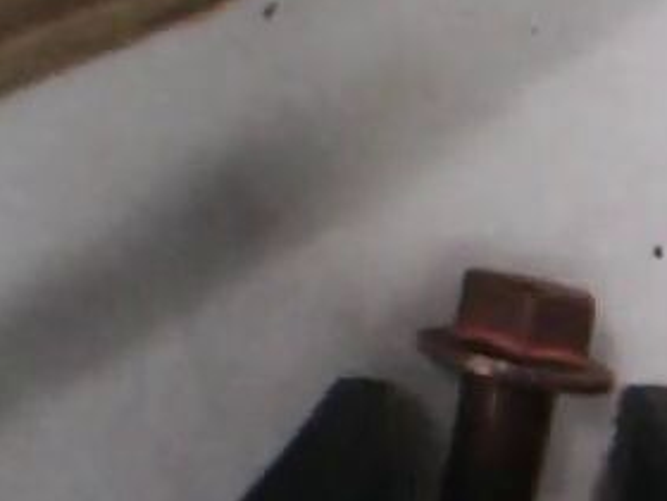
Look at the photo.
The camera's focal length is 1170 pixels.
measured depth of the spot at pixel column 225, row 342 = 12 centimeters
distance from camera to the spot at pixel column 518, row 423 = 11 centimeters
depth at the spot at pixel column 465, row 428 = 11 centimeters
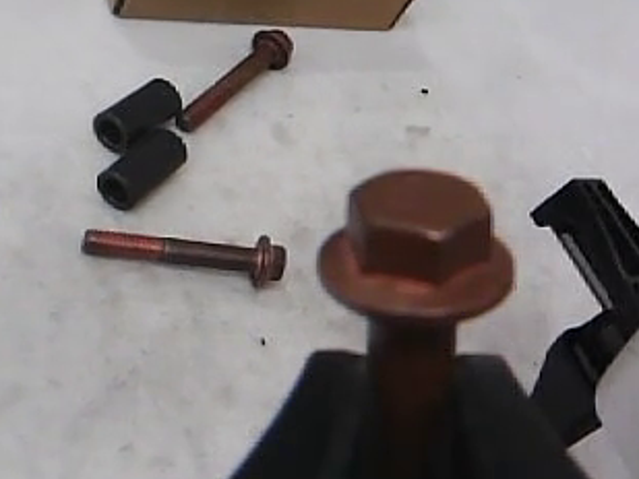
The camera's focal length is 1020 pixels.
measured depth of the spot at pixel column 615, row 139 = 55 centimeters
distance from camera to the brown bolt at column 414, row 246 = 10 centimeters
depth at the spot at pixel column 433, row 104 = 51 centimeters
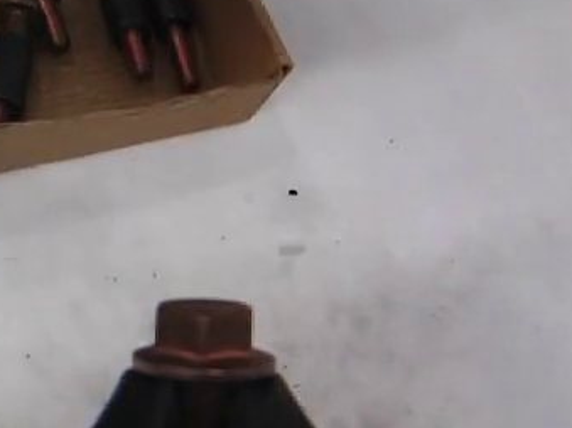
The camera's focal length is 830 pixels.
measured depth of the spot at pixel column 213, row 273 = 36 centimeters
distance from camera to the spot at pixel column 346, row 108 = 46 centimeters
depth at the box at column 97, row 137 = 34 centimeters
